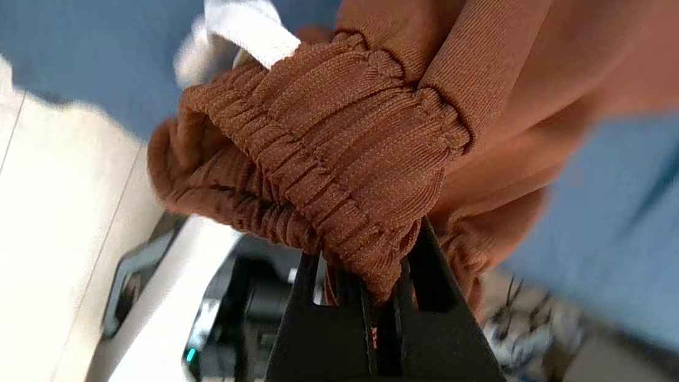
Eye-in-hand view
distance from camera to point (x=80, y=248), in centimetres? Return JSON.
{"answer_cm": 81.9}
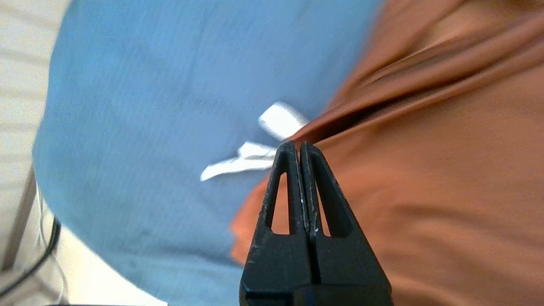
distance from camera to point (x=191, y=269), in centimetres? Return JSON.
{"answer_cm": 24.2}
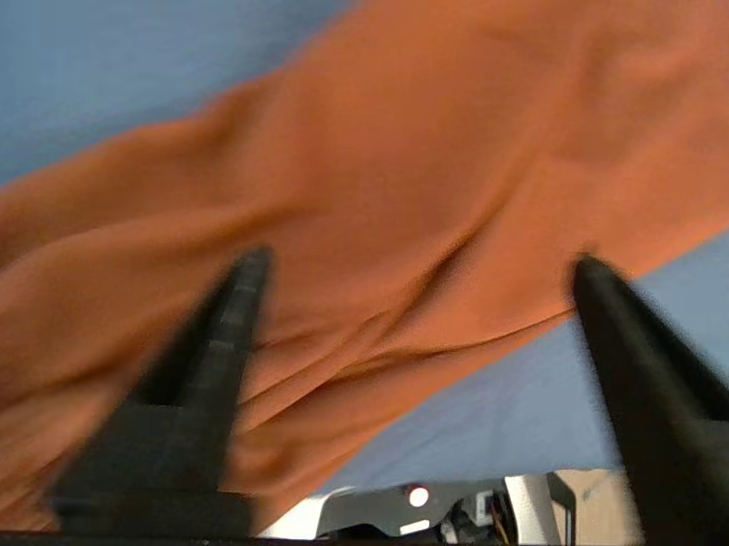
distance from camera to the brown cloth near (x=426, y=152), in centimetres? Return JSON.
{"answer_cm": 22.9}
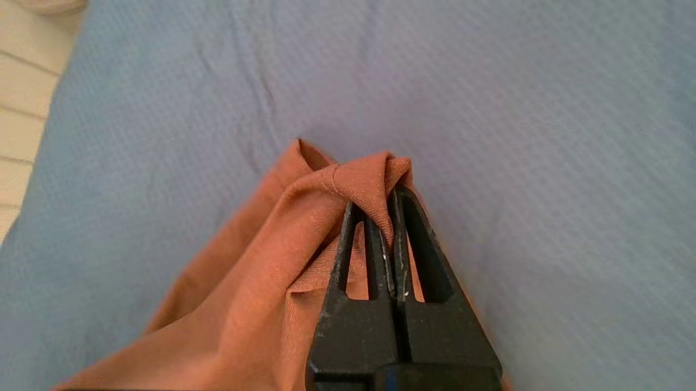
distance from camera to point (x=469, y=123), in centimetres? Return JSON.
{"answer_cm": 21.2}
